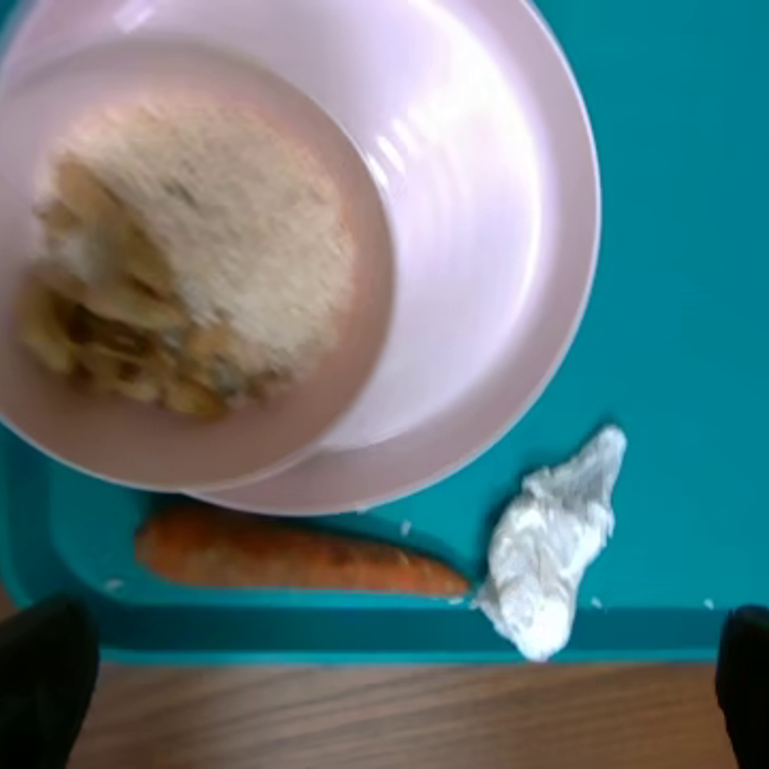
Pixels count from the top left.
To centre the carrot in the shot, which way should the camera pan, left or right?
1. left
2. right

1. left

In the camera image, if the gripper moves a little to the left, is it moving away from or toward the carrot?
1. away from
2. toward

2. toward

